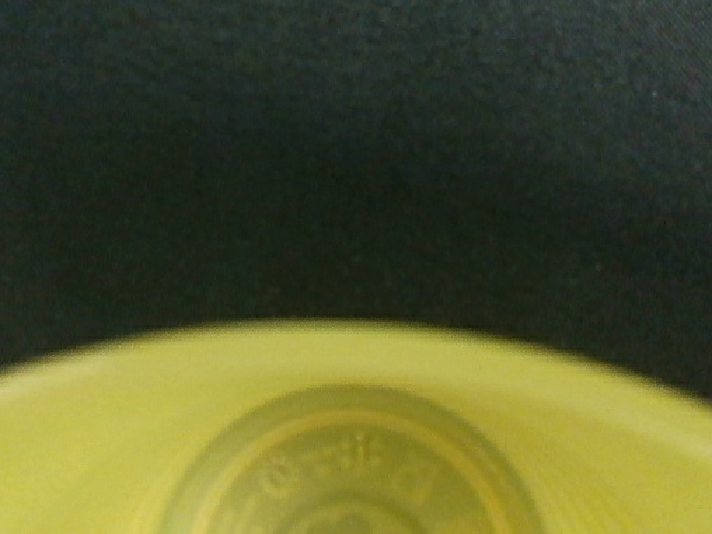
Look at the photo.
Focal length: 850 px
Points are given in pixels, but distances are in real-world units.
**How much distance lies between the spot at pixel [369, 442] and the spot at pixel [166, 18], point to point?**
0.065 m

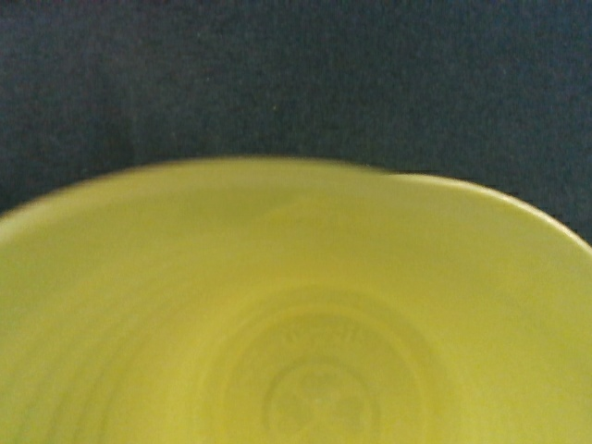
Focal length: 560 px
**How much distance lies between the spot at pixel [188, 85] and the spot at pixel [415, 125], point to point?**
0.068 m

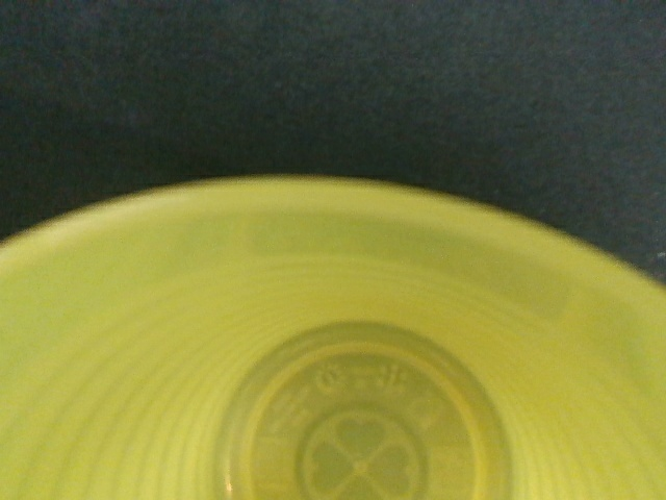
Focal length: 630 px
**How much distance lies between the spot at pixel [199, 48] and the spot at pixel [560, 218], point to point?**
0.093 m

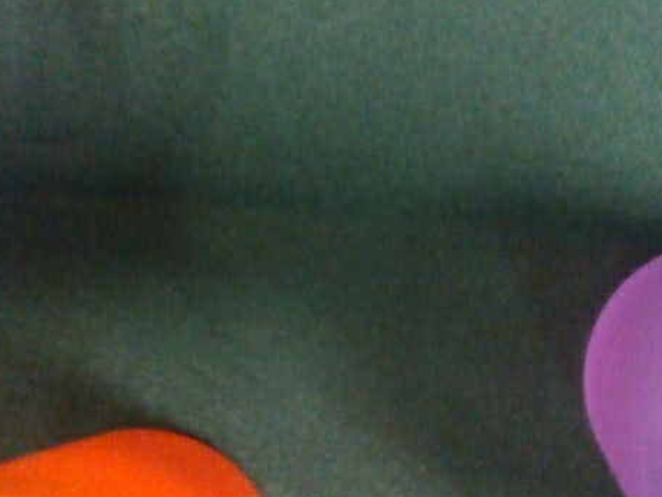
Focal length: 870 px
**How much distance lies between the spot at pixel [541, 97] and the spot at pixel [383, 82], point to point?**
0.033 m

